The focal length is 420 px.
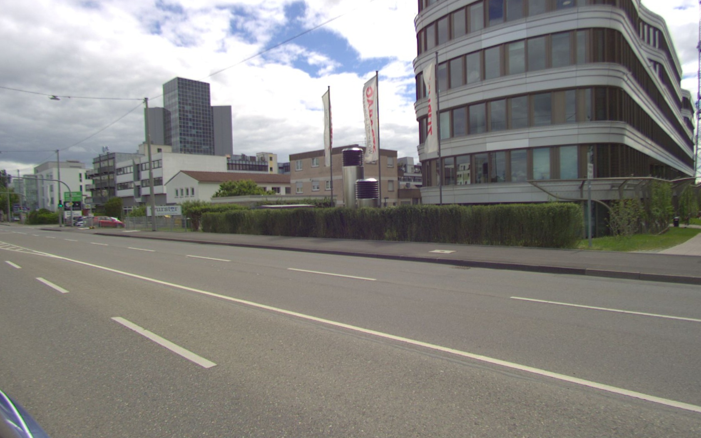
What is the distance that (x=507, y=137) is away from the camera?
27.9 meters

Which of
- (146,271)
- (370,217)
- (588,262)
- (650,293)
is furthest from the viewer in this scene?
(370,217)

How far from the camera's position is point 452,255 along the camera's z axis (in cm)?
1224

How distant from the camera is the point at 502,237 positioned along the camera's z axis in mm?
14382

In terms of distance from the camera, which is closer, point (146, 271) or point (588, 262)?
point (588, 262)

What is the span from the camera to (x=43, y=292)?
27.3 feet

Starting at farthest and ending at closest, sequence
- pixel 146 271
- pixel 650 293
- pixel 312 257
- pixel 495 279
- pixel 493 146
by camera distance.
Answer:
pixel 493 146 → pixel 312 257 → pixel 146 271 → pixel 495 279 → pixel 650 293

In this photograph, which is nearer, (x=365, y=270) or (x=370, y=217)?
(x=365, y=270)

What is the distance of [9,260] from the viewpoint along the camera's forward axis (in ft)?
48.4

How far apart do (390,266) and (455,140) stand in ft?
70.2

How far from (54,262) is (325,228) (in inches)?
435

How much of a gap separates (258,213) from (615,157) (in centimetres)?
2278

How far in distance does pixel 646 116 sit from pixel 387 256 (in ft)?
112

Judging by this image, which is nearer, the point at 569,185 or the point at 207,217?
the point at 569,185

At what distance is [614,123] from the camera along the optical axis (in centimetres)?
2623

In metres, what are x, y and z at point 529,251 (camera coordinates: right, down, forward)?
(5.20, 0.91, 12.14)

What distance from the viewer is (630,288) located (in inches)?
299

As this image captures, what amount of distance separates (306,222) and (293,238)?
1.12 m

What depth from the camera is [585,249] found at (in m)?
12.3

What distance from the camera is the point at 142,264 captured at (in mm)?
12814

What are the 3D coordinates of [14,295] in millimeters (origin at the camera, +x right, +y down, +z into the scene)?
(-6457, 1424, 7975)

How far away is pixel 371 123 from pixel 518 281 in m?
13.3

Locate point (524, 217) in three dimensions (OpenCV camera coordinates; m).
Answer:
(5.75, -0.05, 13.78)
